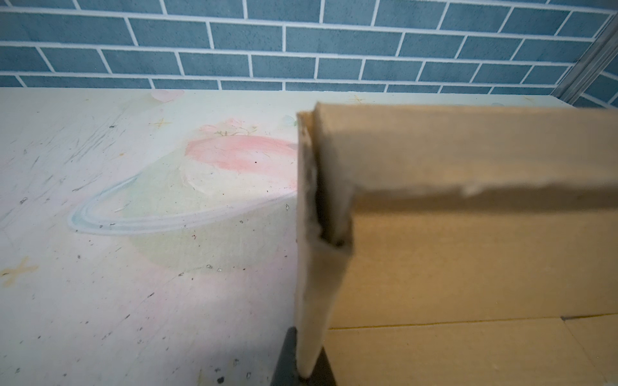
Input: Give me the depth of the surface at 76,92. (Unit: meters)
Output: 0.362
Input: What is the depth value of the surface at 203,257? (Unit: meters)
Output: 0.184
Input: Estimate how far from the lens the surface at 416,51 is. (Unit: meters)
Output: 0.423
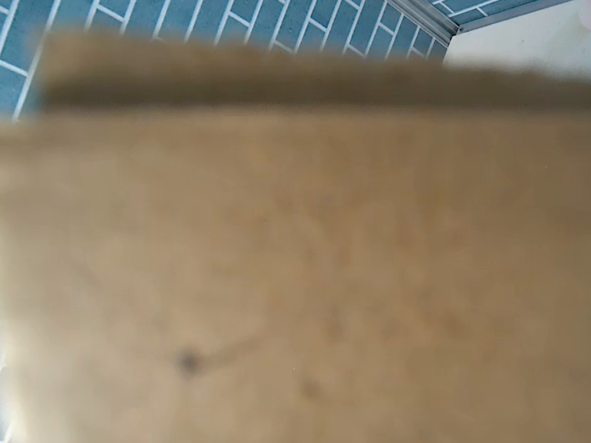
Input: Give me the depth of the surface at 181,26. (Unit: meters)
Output: 0.730
Input: What is the depth value of the surface at 239,31? (Unit: meters)
Output: 0.755
Input: Estimate how far from the lens the surface at 491,39 is. (Unit: meters)
Output: 0.674
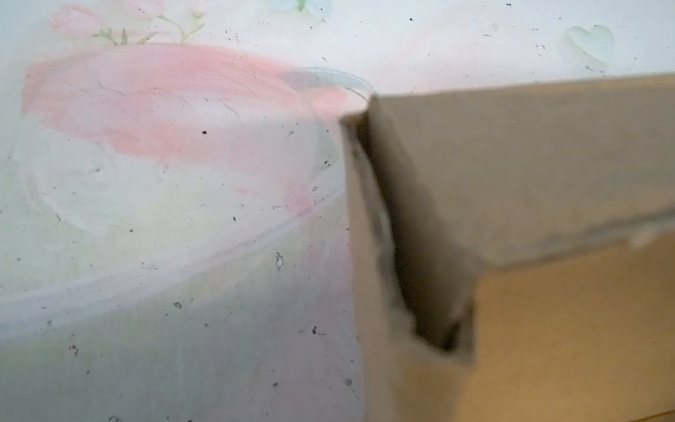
Input: Give me the depth of the surface at 210,4. (Unit: meters)
Output: 0.266
Input: What is the depth value of the surface at 298,210? (Unit: meters)
Output: 0.197
Input: Estimate how far from the lens the surface at 362,54 is. (Unit: meters)
Output: 0.250
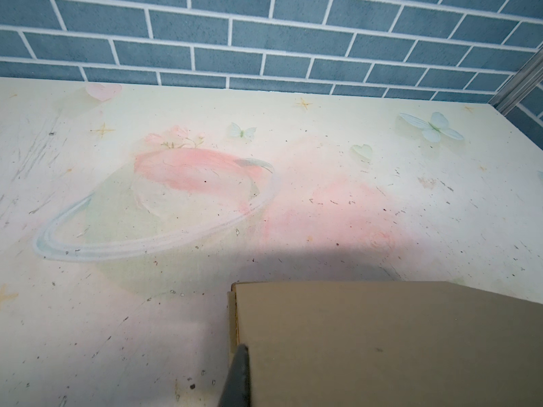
Input: Give me the depth of the surface at 192,368. (Unit: meters)
Output: 0.173
Input: What is the depth value of the surface at 451,194? (Unit: meters)
Output: 0.375
Input: Estimate how far from the lens the surface at 1,194 is. (Unit: meters)
Output: 0.225
